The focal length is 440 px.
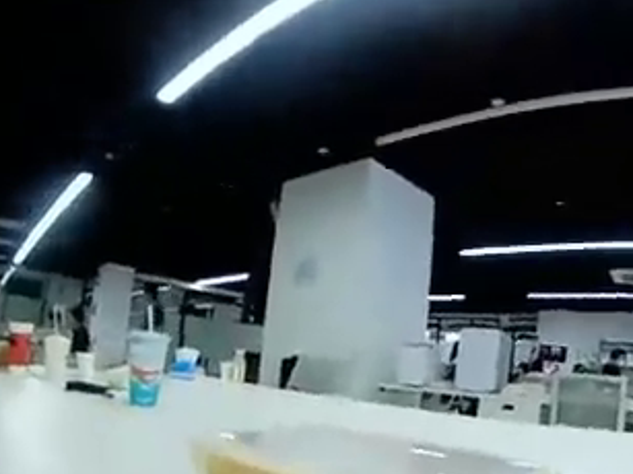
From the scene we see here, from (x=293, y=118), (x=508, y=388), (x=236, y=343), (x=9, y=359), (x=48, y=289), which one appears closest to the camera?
(x=9, y=359)

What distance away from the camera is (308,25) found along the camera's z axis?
243.6 cm

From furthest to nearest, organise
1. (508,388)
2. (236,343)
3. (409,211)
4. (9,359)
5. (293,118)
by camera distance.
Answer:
(236,343)
(409,211)
(293,118)
(508,388)
(9,359)

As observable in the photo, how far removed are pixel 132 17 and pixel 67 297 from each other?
4644 millimetres

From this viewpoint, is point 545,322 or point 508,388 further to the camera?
point 545,322

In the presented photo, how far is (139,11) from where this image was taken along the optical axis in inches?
90.52

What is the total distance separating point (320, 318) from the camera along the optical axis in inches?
132.50

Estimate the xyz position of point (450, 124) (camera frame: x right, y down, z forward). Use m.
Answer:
(0.965, -0.871, 3.073)

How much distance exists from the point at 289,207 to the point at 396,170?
1.041 m

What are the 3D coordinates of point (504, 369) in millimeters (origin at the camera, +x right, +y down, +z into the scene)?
(1196, 805, 2486)

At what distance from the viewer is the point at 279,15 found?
214.8cm

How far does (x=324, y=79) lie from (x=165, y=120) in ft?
4.603

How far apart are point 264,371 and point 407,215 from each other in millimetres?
1865

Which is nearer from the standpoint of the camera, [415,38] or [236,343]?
[415,38]

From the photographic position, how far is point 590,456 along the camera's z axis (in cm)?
55.2

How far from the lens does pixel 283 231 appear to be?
4.003m

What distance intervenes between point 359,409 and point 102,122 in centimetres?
339.2

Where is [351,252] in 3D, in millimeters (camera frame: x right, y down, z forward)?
(272, 119, 3392)

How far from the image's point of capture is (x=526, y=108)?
2.649 metres

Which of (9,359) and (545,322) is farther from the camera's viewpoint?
(545,322)

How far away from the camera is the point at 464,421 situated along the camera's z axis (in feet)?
3.218

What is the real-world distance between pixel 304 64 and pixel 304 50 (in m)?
0.143

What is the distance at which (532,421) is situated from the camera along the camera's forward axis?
6.703ft
